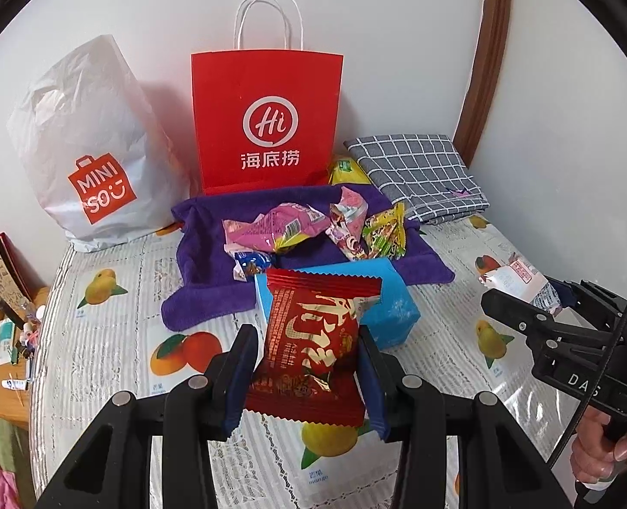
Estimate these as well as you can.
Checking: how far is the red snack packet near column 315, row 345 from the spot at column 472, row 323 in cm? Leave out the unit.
31.0
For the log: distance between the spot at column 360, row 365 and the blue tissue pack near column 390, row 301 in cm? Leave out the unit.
16.7
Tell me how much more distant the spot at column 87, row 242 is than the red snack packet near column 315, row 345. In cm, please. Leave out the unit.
22.4
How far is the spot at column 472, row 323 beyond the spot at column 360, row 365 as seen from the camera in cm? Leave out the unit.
21.5
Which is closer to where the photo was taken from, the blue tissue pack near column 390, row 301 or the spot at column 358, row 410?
spot at column 358, row 410
